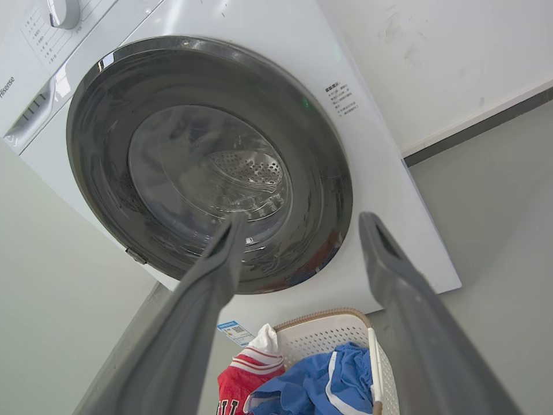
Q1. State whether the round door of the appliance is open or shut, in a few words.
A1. Shut

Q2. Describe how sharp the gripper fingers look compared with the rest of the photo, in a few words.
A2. Blurrier than the rest

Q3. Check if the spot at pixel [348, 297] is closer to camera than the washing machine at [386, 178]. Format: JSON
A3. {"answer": false}

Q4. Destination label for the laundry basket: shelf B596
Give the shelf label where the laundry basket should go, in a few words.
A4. Shelf B596

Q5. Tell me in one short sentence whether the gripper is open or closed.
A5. The gripper is open.

